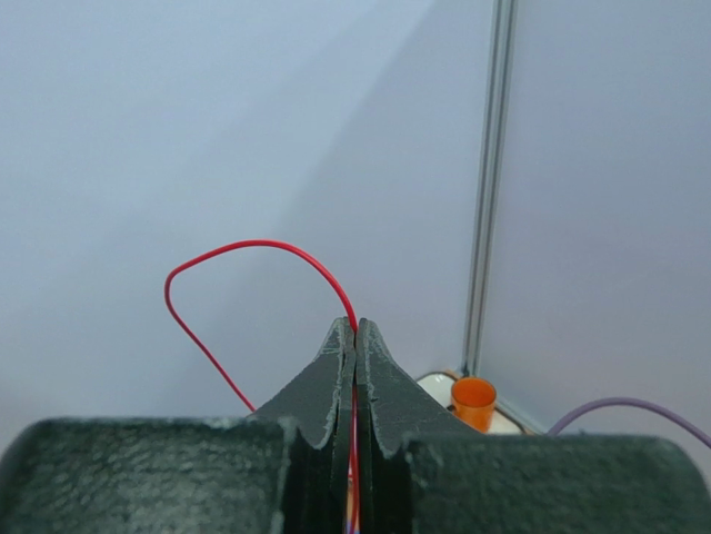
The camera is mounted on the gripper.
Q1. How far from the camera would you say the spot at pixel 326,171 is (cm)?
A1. 76.1 cm

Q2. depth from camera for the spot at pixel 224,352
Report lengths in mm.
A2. 781 mm

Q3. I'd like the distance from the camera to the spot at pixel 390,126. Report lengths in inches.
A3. 31.4 in

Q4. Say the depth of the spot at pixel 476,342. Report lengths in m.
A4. 1.128 m

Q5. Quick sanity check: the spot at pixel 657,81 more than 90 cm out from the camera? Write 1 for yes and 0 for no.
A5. 0

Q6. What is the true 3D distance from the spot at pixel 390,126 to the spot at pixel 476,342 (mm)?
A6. 574 mm

